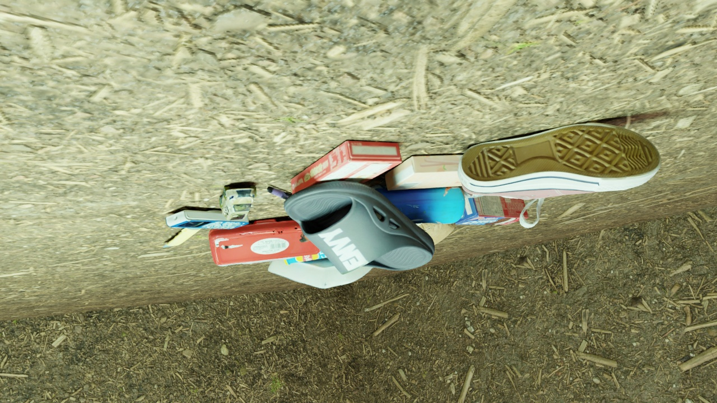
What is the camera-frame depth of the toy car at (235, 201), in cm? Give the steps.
Opposite edges: (238, 182), (238, 220)
Actual size across the view ≈ 5.1 cm
Apparent size = 220 - 182 = 38 px
Focal length ≈ 510 px
Depth = focal length · actual size / apparent size = 510 · 5.1 / 38 = 68.4 cm
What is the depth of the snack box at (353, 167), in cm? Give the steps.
Opposite edges: (291, 179), (402, 160)
Actual size across the view ≈ 14.1 cm
Apparent size = √((402 - 291)² + (179 - 160)²) = 113 px
Depth = focal length · actual size / apparent size = 510 · 14.1 / 113 = 63.6 cm
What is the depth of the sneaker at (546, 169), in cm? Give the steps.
Opposite edges: (467, 192), (659, 152)
Actual size across the view ≈ 25.5 cm
Apparent size = √((659 - 467)² + (192 - 152)²) = 196 px
Depth = focal length · actual size / apparent size = 510 · 25.5 / 196 = 66.4 cm
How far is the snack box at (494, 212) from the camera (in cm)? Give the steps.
Opposite edges: (455, 223), (525, 203)
Actual size across the view ≈ 14.5 cm
Apparent size = √((525 - 455)² + (223 - 203)²) = 73 px
Depth = focal length · actual size / apparent size = 510 · 14.5 / 73 = 101.3 cm
